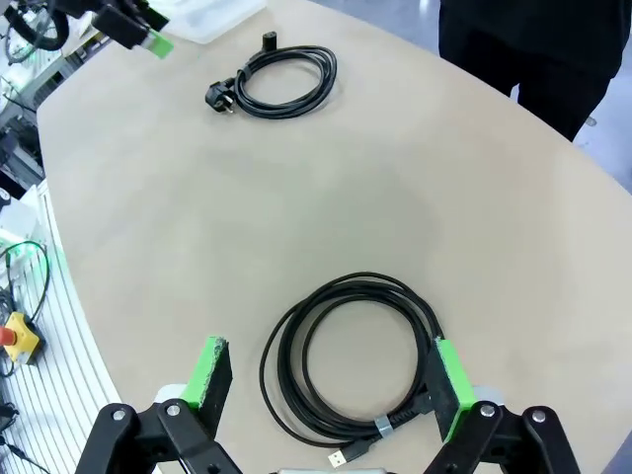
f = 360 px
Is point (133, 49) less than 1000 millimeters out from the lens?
yep

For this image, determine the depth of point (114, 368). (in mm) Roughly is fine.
346

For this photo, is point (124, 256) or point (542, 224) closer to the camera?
point (542, 224)

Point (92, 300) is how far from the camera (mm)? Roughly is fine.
389

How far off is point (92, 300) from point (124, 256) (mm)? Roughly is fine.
74

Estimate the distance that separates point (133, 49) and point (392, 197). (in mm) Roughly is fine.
683

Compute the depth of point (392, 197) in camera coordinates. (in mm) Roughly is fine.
370

